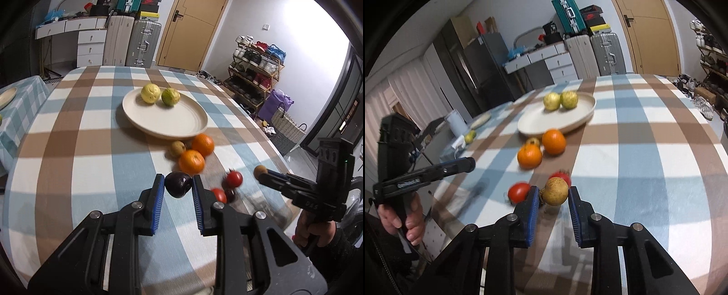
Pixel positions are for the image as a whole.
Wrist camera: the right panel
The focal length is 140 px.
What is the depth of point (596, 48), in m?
1.272
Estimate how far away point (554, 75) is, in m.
1.716
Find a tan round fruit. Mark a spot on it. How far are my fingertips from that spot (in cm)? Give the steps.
Where the fingertips would meet: pixel (554, 195), depth: about 12.9 cm
Tan round fruit: pixel (555, 192), depth: about 11.7 cm
Forward = object depth - fingertip depth = 11.7 - 12.9 = -1.2 cm
Right of the fingertips: about 0.1 cm
Down from the fingertips: about -0.6 cm
Distance = sqrt(forward^2 + right^2 + down^2) = sqrt((-1.2)^2 + 0.1^2 + (-0.6)^2) = 1.3 cm
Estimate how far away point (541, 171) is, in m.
0.226
